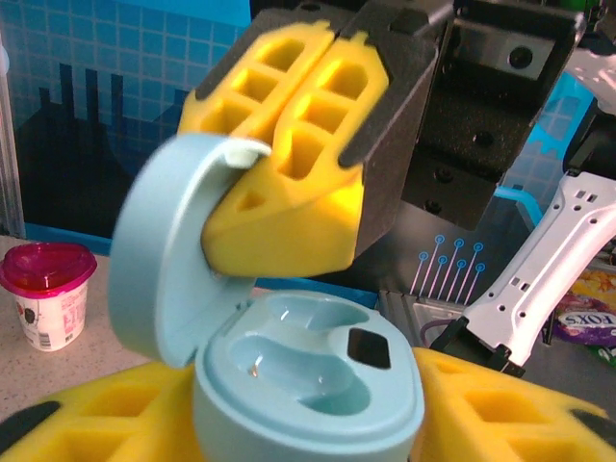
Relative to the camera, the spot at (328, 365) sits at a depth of 7.3 cm.
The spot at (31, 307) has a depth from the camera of 41.0 cm.
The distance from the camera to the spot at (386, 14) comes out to 9.3 cm.
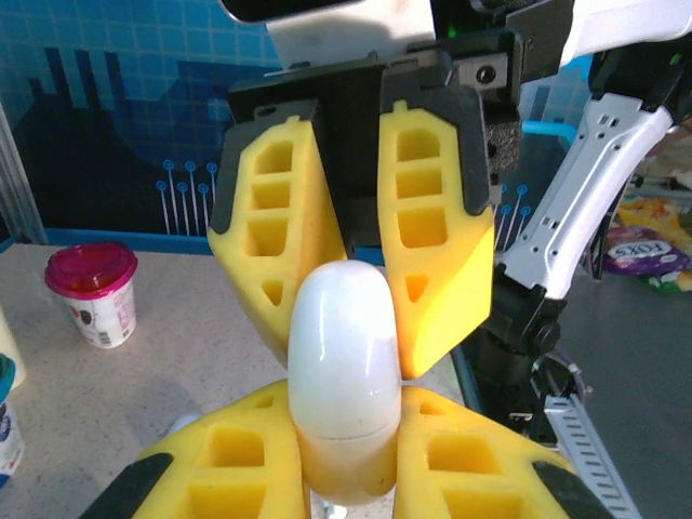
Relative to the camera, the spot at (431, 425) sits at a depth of 7.0 cm.
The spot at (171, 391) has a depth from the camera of 47.1 cm.
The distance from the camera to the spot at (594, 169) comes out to 38.8 cm.
